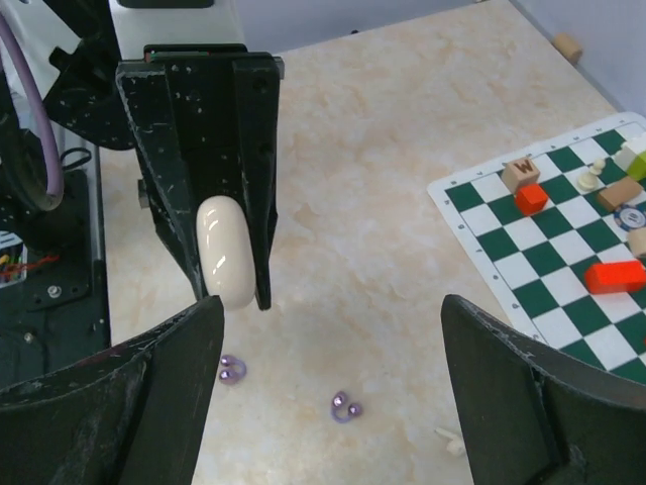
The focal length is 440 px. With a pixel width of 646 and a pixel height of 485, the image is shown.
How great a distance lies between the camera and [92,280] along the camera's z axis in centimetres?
51.5

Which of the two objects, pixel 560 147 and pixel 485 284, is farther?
pixel 560 147

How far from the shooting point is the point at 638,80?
0.576 metres

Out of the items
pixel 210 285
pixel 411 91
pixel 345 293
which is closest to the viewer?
pixel 210 285

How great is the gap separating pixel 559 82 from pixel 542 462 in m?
0.689

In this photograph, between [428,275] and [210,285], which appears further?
[428,275]

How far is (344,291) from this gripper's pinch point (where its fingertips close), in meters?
0.335

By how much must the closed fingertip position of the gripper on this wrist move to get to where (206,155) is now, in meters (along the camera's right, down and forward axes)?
(-0.068, -0.070, 0.096)

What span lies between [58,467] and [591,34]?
79.6 cm

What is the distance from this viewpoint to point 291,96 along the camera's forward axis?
656 millimetres

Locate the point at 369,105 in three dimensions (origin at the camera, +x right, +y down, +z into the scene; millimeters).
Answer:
(69, -198, 632)

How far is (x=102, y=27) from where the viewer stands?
0.271 meters

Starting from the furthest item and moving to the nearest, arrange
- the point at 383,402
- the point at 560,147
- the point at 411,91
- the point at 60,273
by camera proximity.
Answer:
the point at 411,91, the point at 560,147, the point at 60,273, the point at 383,402

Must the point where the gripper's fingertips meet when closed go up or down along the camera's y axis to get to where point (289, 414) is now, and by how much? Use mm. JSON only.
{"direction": "down", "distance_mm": 144}

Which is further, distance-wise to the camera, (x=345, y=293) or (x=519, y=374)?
(x=345, y=293)

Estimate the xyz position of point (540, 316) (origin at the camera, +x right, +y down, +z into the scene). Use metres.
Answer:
(0.228, 0.078, 0.443)

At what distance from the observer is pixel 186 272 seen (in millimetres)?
238

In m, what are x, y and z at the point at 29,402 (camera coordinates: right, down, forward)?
(-0.042, 0.023, 0.064)

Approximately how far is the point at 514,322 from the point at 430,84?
14.94 inches

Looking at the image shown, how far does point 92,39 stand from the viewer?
0.280 metres

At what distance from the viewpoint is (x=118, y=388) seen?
0.080 meters

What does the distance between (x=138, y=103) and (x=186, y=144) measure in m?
0.039

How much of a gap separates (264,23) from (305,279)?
0.479 m

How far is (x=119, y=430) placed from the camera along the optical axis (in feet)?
0.263

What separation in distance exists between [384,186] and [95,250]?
1.188 ft

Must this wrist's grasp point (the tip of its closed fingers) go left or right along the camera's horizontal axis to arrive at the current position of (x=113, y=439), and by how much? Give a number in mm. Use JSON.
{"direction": "left", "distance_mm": 41}

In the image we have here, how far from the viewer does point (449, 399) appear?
41.2cm
